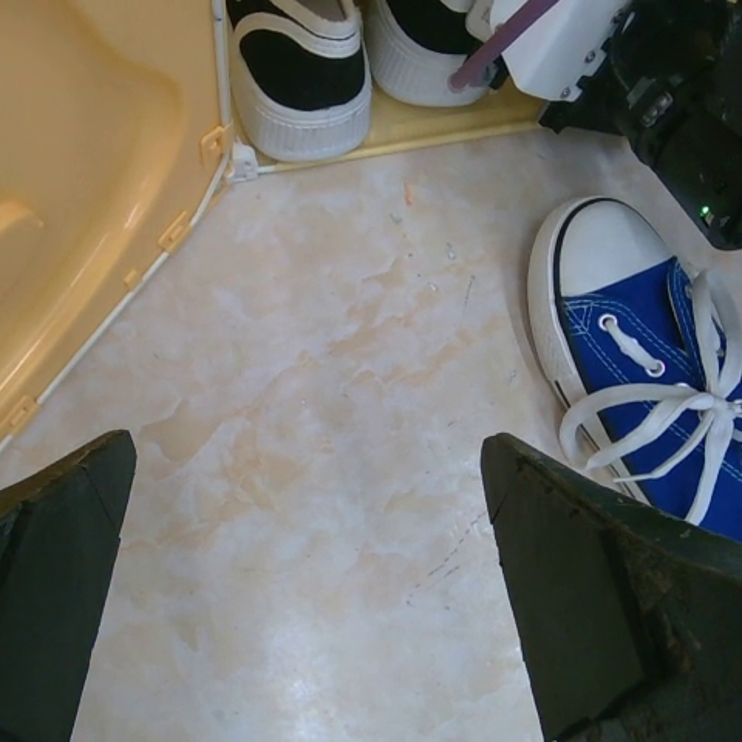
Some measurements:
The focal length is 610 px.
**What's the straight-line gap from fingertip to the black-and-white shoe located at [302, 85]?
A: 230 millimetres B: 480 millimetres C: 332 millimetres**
A

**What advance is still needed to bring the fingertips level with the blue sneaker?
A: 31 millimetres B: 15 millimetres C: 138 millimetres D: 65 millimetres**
C

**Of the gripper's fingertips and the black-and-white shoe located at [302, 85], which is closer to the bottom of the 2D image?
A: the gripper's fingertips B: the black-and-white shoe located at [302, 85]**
A

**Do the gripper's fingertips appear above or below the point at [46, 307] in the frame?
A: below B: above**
A

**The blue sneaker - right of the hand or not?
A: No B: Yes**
B

